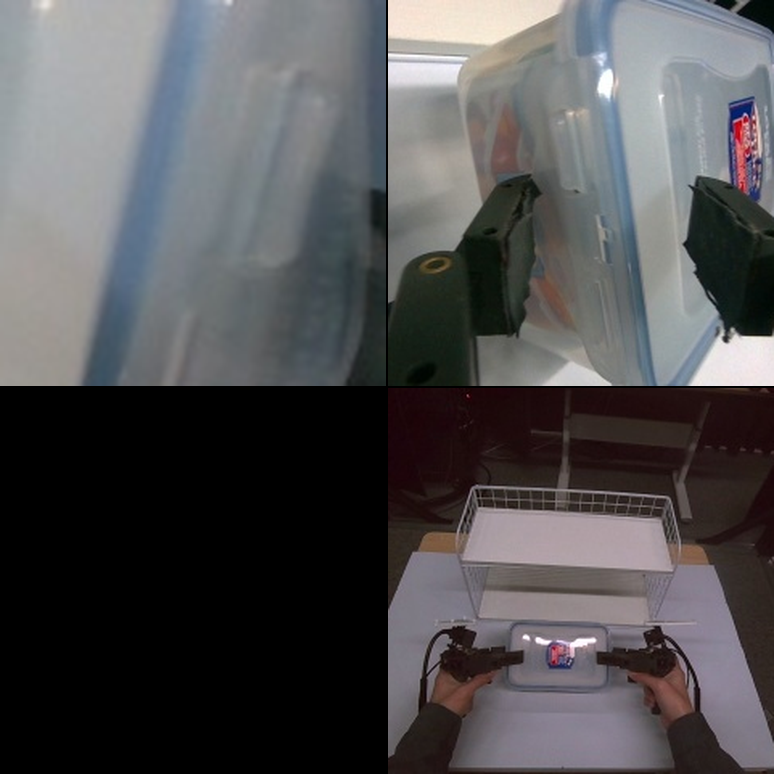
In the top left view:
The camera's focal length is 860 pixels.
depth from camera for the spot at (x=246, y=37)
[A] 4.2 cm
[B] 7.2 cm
[B]
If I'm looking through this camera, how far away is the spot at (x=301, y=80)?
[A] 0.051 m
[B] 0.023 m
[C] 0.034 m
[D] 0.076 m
[D]
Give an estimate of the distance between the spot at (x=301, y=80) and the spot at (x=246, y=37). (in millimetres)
7 mm
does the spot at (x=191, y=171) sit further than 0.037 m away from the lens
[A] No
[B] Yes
[B]
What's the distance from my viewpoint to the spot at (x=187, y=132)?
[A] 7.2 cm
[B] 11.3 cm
[A]
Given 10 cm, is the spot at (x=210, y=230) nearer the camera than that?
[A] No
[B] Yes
[B]
